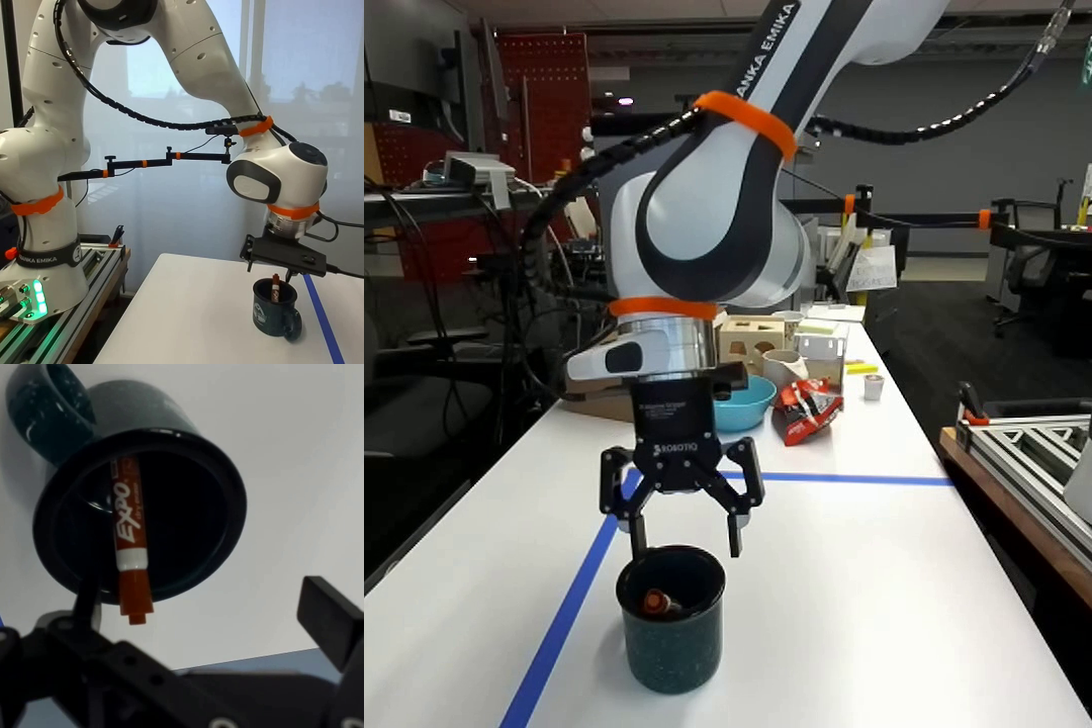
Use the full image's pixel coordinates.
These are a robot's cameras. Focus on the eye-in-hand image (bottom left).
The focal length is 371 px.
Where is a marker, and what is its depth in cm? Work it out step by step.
Pixel: (130, 515)
Edge pixels: (114, 542), (146, 539)
Size in pixels = √((146 − 114)² + (542 − 539)²) = 32 px
Actual size ≈ 1.6 cm
Distance = focal length × actual size ÷ size in pixels = 371 × 1.6 ÷ 32 = 18.6 cm
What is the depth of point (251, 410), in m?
0.246
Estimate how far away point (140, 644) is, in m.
0.387
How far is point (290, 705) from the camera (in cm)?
8.5
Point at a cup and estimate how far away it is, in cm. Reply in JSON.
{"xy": [136, 407], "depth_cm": 17.5}
